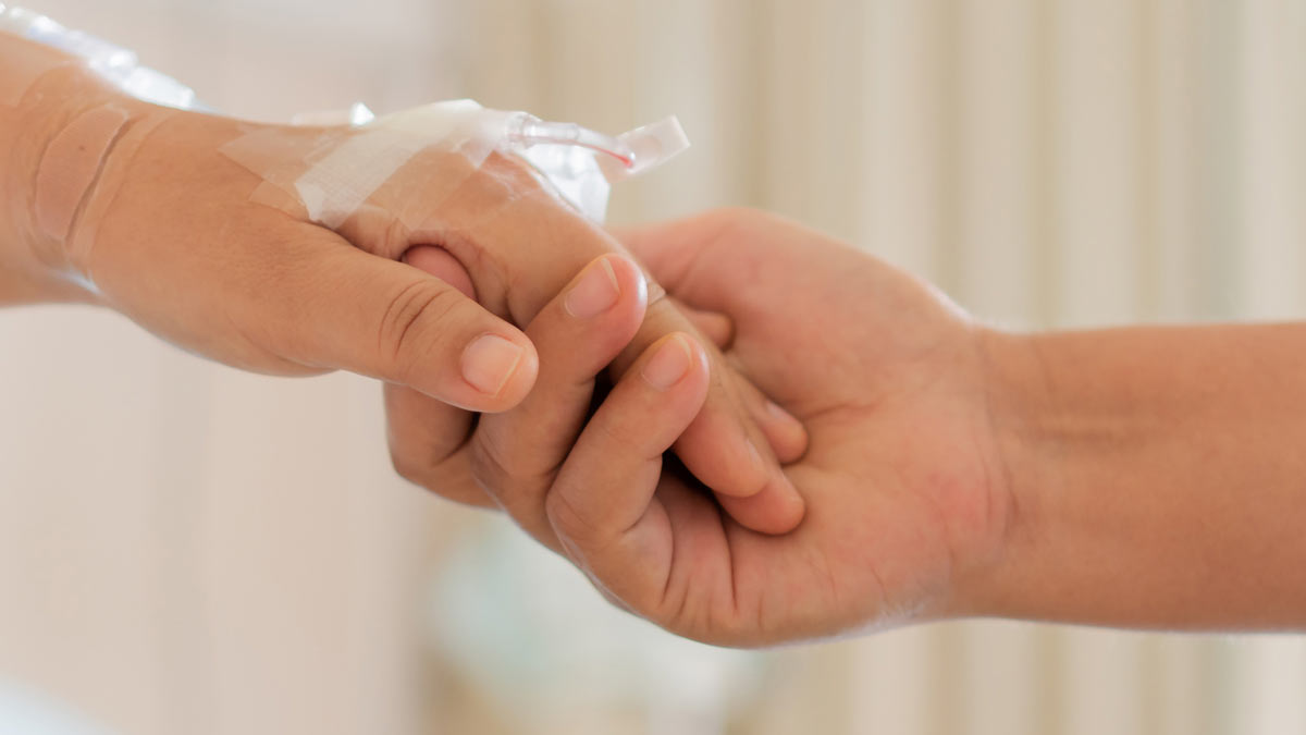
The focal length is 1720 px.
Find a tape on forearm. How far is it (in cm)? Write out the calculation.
Position in the image: (74, 168)
Edge pixels: (41, 232), (107, 105)
Span in pixels = √((107 - 41)² + (232 - 105)²) = 143 px
Physical span ≈ 3.0 cm
Depth = focal length × physical span / span in pixels = 1720 × 3.0 / 143 = 36.1 cm
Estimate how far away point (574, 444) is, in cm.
36.8
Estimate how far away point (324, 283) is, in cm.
33.5
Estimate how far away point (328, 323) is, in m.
0.333
